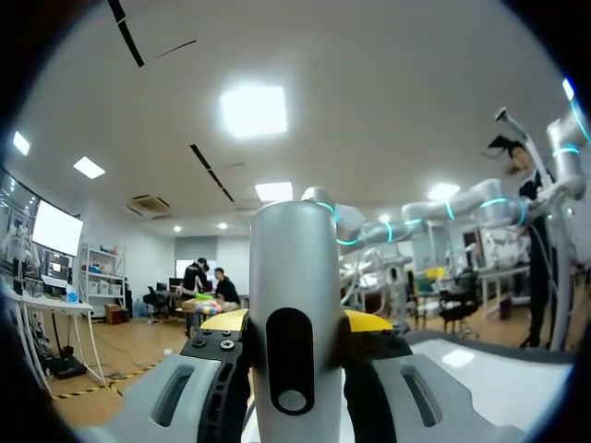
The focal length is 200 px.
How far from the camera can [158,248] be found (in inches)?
175.40

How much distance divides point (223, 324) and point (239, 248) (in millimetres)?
5265

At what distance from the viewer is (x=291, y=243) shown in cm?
8.8

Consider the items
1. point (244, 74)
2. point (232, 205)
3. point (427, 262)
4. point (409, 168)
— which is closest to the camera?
point (244, 74)

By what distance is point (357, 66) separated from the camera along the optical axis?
122.4 centimetres

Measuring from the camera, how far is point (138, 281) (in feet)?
11.522

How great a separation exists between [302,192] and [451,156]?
107.72 inches

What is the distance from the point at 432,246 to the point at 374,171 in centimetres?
291.6

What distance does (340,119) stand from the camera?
6.211 ft

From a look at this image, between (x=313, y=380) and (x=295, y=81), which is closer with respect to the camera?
(x=313, y=380)

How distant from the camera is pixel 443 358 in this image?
344 millimetres

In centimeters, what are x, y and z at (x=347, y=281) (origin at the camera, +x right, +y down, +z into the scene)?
(40.1, 44.8, 157.6)

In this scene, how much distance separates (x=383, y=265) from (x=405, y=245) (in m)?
3.981

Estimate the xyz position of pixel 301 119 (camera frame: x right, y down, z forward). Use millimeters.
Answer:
(16, -1169, 1879)

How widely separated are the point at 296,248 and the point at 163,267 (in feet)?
19.721

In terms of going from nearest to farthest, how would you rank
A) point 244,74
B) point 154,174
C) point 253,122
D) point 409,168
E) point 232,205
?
point 244,74, point 253,122, point 154,174, point 409,168, point 232,205

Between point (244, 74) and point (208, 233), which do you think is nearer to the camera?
point (244, 74)

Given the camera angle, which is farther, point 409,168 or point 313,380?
point 409,168

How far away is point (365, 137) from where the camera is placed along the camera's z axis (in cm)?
217.9

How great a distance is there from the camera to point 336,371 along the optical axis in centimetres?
7.4

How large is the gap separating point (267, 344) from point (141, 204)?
456.5 cm

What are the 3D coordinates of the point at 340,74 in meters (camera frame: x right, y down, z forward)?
(0.359, -1.372, 1.321)

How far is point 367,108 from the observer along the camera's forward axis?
1712 millimetres
